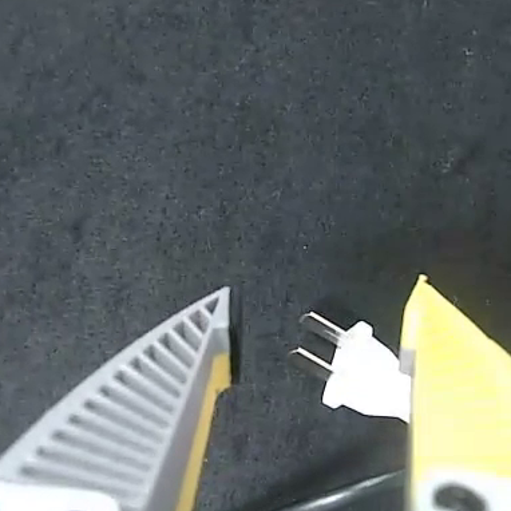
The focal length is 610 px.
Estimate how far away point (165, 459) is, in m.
0.087
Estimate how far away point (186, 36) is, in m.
0.185
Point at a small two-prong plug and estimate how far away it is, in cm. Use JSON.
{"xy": [364, 377], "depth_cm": 16.8}
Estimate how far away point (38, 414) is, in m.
0.182
